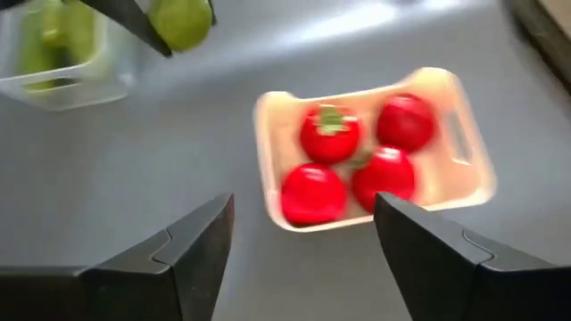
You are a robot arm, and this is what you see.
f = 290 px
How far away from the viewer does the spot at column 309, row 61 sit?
15.4 inches
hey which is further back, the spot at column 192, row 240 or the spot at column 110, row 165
The spot at column 110, row 165
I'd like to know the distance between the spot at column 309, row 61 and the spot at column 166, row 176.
9.4 inches
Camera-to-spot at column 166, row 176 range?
13.8 inches
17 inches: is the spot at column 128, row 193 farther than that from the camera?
No
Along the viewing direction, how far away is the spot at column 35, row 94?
13.6 inches
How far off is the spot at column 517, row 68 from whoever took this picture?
14.8 inches
